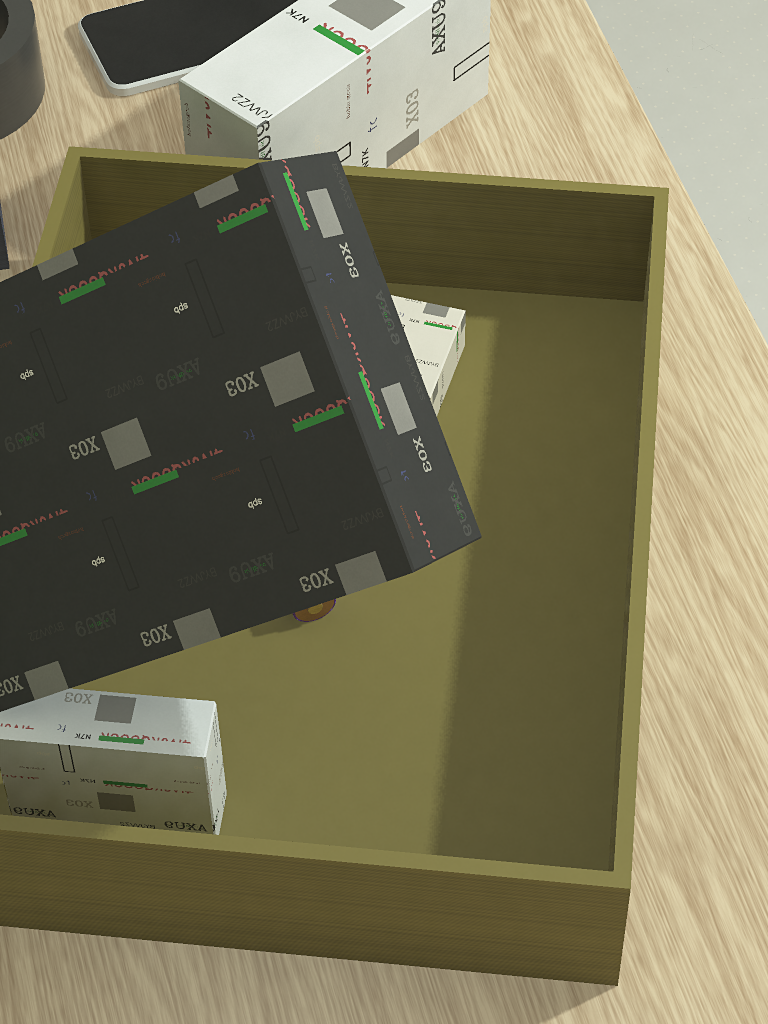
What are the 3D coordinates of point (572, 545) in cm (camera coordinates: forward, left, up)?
(109.8, -8.8, -1.6)

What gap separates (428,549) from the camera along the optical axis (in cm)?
86.0

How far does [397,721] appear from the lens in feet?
3.390

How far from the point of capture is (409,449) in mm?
870

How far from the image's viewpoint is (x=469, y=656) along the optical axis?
3.465ft

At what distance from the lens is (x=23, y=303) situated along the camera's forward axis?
90.2cm

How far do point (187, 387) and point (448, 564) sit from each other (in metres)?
0.249

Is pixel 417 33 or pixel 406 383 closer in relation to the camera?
pixel 406 383

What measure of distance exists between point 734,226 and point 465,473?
1195 mm

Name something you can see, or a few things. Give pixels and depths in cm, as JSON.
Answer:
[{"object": "box", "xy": [340, 81], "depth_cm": 119.7}]

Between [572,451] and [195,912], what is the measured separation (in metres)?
0.317

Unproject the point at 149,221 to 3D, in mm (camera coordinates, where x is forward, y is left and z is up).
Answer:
(868, 87, 108)

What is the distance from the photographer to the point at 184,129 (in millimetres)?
1212

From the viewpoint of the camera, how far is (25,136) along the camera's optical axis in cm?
129.5

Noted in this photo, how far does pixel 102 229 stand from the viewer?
3.961ft

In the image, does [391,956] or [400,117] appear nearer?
[391,956]

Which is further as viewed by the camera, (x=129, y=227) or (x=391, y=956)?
(x=391, y=956)

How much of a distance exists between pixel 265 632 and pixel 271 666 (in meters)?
0.020
